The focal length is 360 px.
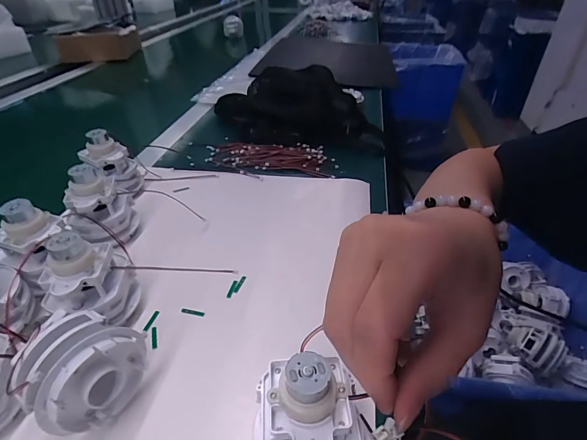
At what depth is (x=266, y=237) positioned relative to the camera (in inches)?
16.10

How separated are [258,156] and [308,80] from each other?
152mm

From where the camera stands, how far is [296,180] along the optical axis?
50.2cm

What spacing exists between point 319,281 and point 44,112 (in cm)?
127.7

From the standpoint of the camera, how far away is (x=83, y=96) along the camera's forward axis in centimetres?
117.0

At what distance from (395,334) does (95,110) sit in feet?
4.521

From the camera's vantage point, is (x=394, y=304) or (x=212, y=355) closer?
(x=394, y=304)

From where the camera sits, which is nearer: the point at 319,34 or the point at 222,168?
the point at 222,168

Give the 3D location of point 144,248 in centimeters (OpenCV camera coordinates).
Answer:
(-16.9, 3.3, 40.4)

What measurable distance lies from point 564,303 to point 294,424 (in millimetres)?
705

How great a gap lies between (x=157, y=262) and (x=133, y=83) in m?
0.972

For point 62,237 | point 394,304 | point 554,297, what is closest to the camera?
point 394,304

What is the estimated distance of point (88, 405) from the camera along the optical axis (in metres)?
0.222

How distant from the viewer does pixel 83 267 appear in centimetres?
27.3

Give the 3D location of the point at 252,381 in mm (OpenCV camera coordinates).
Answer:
(-31, 125, 274)

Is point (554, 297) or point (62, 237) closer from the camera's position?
point (62, 237)

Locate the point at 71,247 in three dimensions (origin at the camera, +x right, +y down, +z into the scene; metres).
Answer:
(-0.166, 0.020, 0.267)

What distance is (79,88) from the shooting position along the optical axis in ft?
3.765

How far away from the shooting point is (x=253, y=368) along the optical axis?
285mm

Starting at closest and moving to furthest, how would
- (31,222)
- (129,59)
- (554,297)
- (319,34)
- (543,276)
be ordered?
(31,222) → (554,297) → (543,276) → (129,59) → (319,34)

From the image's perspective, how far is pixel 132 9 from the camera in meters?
1.968

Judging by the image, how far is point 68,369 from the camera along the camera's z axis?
20.8 cm

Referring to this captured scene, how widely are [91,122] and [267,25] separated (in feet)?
4.915
